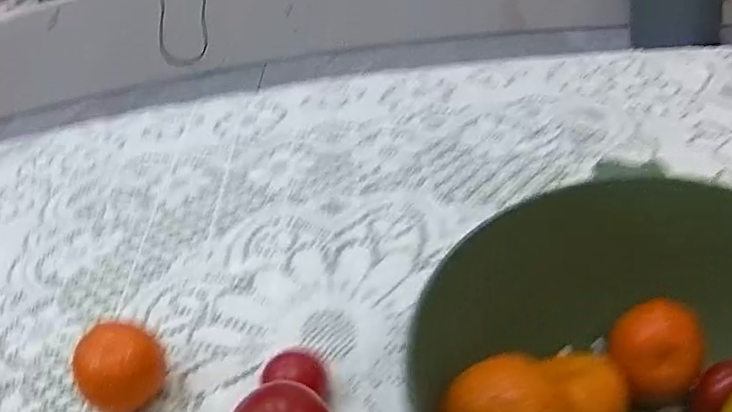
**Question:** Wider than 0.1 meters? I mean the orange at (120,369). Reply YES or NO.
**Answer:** NO

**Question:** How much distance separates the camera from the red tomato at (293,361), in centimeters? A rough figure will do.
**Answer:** approx. 30 centimeters

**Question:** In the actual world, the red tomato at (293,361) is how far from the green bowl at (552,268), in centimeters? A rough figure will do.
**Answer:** approx. 12 centimeters

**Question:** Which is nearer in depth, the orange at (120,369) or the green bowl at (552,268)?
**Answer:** the green bowl

